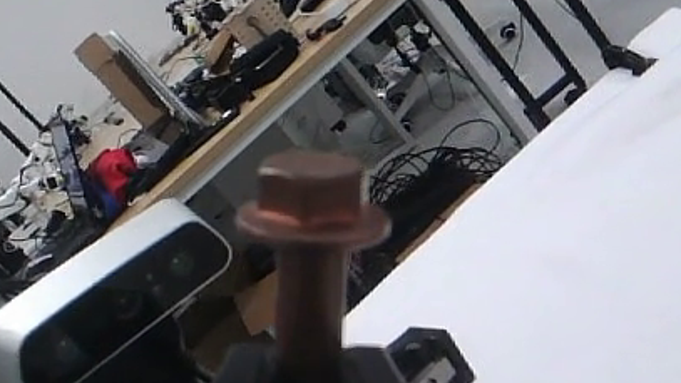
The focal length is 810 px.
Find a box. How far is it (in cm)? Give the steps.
Pixel: (99, 59)
Edges: (84, 40), (160, 120)
Size in the image = sqrt((160 - 84)^2 + (120 - 40)^2) = 110 px
True size ≈ 27.4 cm
Distance = focal length * true size / size in the image = 810 * 27.4 / 110 = 201.8 cm
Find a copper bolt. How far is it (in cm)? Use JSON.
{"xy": [312, 214], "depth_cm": 9.9}
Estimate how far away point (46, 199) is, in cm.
221.4
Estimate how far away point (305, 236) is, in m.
0.10
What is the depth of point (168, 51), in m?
3.83
